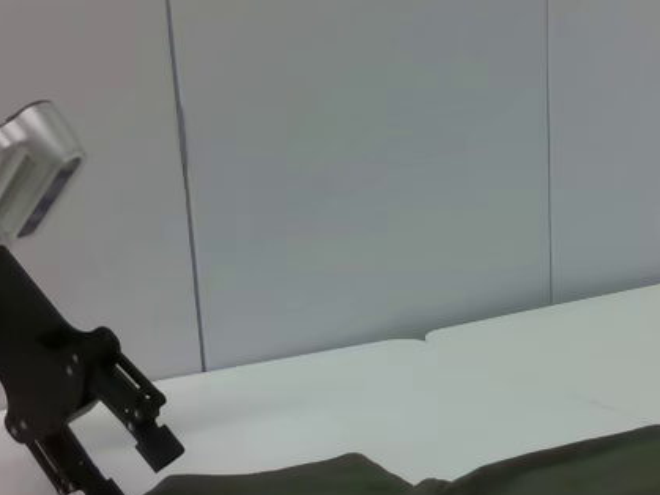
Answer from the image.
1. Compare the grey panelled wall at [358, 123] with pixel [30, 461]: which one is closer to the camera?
pixel [30, 461]
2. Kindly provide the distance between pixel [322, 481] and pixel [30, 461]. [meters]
0.210 meters
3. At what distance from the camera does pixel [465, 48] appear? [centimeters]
90.1 centimeters
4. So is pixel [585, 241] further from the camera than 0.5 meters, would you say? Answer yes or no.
yes
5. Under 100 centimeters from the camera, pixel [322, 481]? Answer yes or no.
yes
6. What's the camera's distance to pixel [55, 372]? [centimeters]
52.8 centimeters
